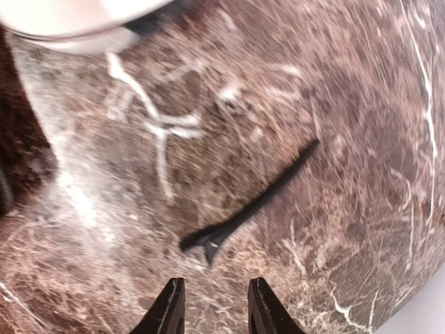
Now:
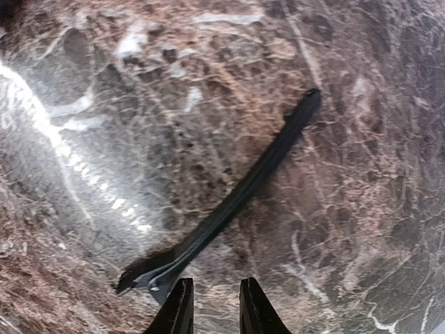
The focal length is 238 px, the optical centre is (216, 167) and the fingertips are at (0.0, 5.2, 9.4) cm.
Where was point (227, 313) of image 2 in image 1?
[241, 276]
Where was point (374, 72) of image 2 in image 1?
[347, 132]
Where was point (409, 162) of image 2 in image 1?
[360, 186]
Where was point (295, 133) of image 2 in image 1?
[303, 161]
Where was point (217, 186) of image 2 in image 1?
[258, 184]
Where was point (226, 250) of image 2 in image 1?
[253, 225]
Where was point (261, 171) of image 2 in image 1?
[283, 179]
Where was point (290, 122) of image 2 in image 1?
[302, 156]
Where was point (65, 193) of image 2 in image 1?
[154, 176]
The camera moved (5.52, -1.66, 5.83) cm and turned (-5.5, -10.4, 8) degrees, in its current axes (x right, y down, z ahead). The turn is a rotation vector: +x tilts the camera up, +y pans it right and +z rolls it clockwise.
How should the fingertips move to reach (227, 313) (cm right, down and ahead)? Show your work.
Match in image 1: (241, 276)
Lens distortion: large, but it has little effect on this depth
Without the rotation = (241, 276) rotated by (5.5, 10.4, -8) degrees = (298, 246)
Shift in x = 298 - 227 = 71 px
Pixels from centre = 298 - 216 = 82 px
Depth = (focal length × move right - pixels from centre × move ahead) / shift = (238 × 5.52 - 82 × 5.83) / 71 = (1313.76 - 478.06) / 71 = 835.7 / 71 = 11.8 cm
Right of the camera ≈ 0.6 cm
Down from the camera ≈ 8.3 cm
From the fingertips = (right, down, depth) - fingertips = (0.6, 8.3, 11.8) - (0.0, 5.2, 9.4) = (0.6, 3.1, 2.4) cm
Is that point where the fingertips would close? no
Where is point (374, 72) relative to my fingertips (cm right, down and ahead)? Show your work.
Match in image 1: (347, 132)
Lens distortion: too large to triangulate
Estimated depth ≈ 7.6 cm
Right of the camera ≈ 6.3 cm
Down from the camera ≈ -3.8 cm
From the fingertips = (right, down, depth) - fingertips = (6.3, -3.8, 7.6) - (0.0, 5.2, 9.4) = (6.3, -9.0, -1.8) cm
Is that point where the fingertips would close? no
